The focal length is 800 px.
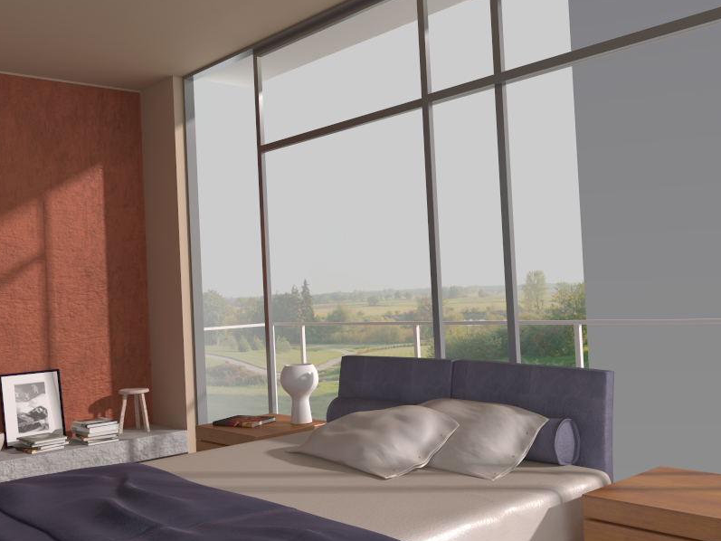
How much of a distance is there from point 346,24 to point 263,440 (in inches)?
116

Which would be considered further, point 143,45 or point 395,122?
point 395,122

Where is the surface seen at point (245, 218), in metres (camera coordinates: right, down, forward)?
(-3.36, -1.52, 23.43)

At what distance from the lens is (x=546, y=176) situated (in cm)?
2383

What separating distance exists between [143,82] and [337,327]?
1708 cm

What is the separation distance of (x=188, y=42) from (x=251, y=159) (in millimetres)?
17942

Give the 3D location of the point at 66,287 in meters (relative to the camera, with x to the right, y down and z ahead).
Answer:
(-2.37, 0.13, 6.46)

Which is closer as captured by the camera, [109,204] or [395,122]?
[109,204]

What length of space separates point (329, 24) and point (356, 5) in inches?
11.2

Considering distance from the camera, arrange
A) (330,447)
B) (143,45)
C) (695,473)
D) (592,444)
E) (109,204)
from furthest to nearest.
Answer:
(109,204)
(143,45)
(330,447)
(592,444)
(695,473)

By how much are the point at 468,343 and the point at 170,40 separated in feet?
61.9

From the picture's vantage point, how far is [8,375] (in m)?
6.10

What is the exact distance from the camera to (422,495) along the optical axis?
289 cm

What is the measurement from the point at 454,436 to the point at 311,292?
20159mm

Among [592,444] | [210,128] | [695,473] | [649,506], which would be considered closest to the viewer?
[649,506]

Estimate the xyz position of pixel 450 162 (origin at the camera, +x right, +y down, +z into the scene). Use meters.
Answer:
(2.65, -3.20, 23.73)

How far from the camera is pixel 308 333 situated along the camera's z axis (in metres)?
23.4

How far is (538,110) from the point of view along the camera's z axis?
78.4 feet

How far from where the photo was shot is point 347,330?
23.4 m

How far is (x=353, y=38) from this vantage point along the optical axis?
5834 mm

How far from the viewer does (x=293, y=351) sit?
76.6ft

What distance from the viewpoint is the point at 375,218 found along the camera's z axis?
2359 cm

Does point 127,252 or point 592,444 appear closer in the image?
point 592,444
